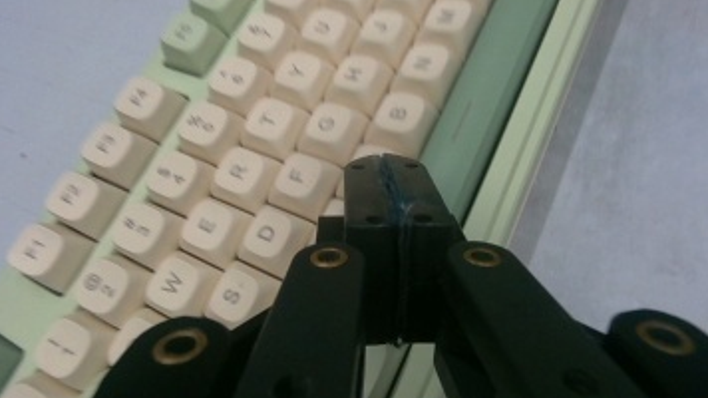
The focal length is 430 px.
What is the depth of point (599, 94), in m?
0.144
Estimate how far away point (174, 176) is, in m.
0.131
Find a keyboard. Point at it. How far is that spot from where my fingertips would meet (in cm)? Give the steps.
Where the fingertips would meet: at (377, 202), depth ≈ 10.8 cm
Keyboard: at (307, 76), depth ≈ 13.8 cm
Ahead = object depth - fingertip depth = 13.8 - 10.8 = 3.0 cm
Right of the fingertips ≈ -2.1 cm
Down from the fingertips ≈ -4.2 cm
Distance = √(ahead² + right² + down²) = √(3.0² + (-2.1)² + (-4.2)²) = 5.6 cm
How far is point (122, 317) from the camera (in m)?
0.122
